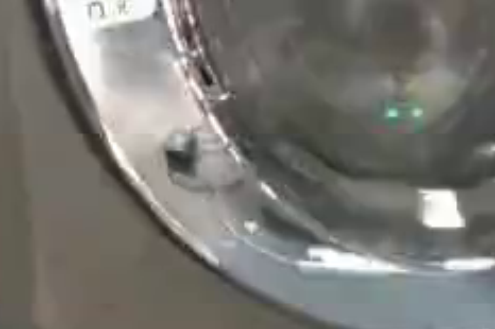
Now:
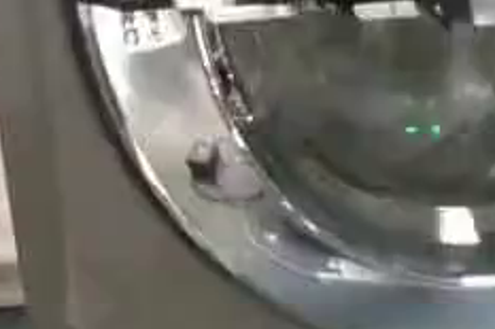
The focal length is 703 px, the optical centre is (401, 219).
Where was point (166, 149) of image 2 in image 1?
[139, 136]
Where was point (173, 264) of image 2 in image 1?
[147, 256]
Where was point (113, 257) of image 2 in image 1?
[85, 250]
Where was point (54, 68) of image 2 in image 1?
[18, 51]
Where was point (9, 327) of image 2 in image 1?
out of view
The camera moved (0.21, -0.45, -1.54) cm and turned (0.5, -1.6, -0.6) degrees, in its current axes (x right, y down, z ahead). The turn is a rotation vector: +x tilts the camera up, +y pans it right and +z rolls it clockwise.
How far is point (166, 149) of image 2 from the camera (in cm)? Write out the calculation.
Match in image 1: (139, 136)
Lens distortion: small
Without the rotation = (139, 136) rotated by (-0.5, 1.6, 0.6) degrees = (162, 140)
Disparity in y = 140 − 149 = -9 px, too small to triangulate
Depth by eye ≈ 46.4 cm
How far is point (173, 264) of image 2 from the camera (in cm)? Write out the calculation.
Match in image 1: (147, 256)
Lens distortion: small
Without the rotation = (147, 256) rotated by (-0.5, 1.6, 0.6) degrees = (168, 259)
Disparity in x = 168 − 173 = -5 px, too small to triangulate
Depth by eye ≈ 50.8 cm
